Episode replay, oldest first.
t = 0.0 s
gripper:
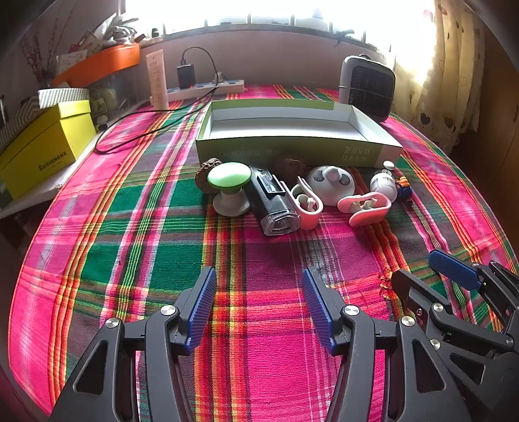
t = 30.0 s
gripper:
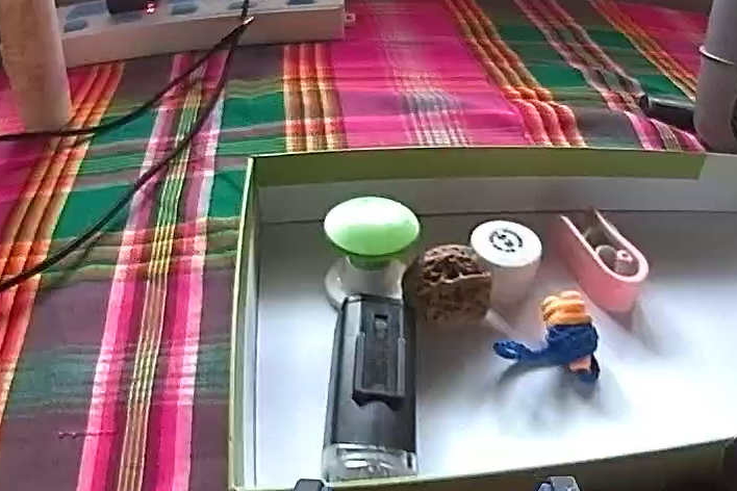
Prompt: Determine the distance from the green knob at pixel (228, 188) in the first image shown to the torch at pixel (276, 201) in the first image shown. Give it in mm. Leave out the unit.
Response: 35

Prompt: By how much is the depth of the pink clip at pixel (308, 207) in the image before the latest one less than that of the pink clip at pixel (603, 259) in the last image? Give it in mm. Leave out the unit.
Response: 105

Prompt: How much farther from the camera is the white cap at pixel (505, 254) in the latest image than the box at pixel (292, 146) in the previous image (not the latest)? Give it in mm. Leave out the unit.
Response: 52

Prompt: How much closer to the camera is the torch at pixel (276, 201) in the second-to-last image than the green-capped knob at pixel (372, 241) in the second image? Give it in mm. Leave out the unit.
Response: 76

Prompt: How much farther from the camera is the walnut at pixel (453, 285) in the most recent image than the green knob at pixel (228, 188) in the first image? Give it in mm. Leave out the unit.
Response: 76

